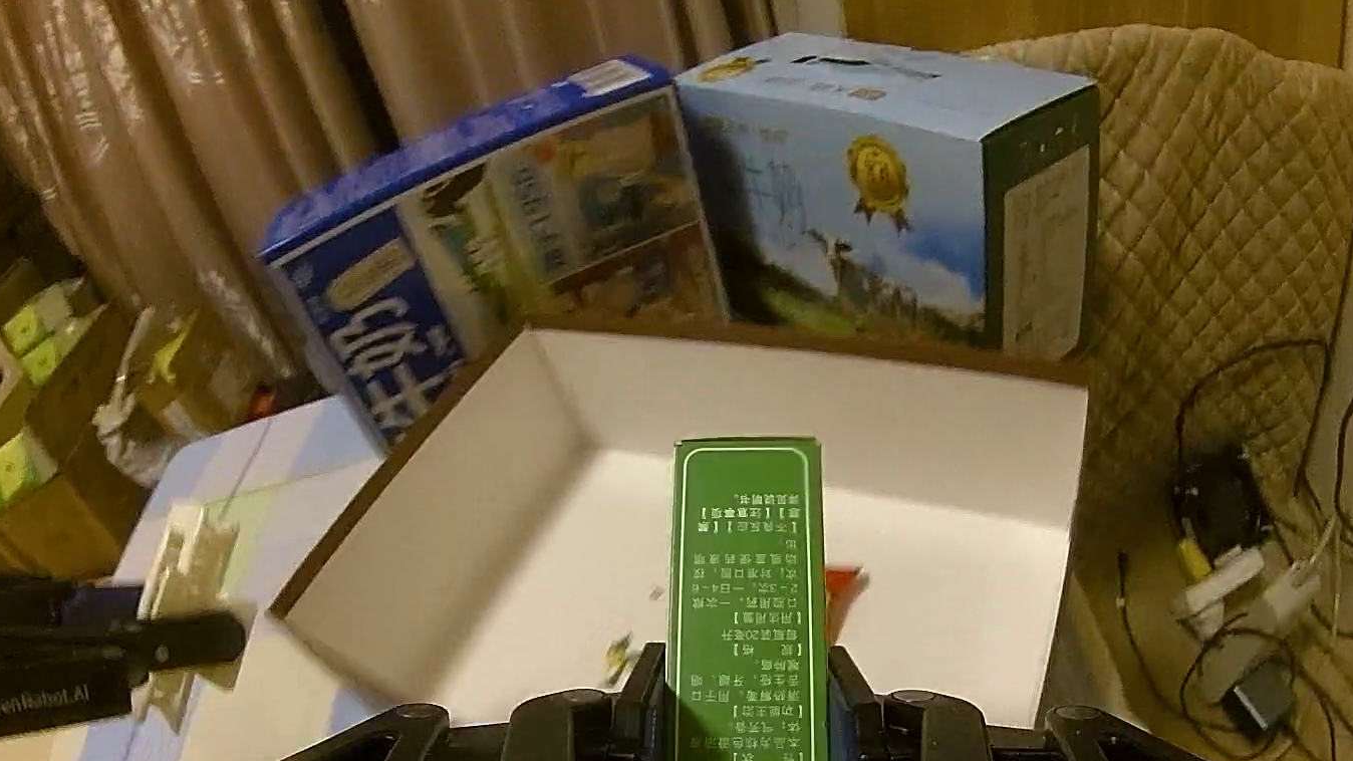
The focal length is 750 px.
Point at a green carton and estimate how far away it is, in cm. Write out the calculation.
Pixel: (752, 654)
Opposite edges: (666, 655), (828, 655)
Size in pixels = 828 − 666 = 162 px
Real size ≈ 2.7 cm
Depth = focal length × real size / size in pixels = 750 × 2.7 / 162 = 12.5 cm
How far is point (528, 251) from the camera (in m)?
0.45
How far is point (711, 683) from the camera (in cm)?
12.0
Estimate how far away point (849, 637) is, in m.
0.39
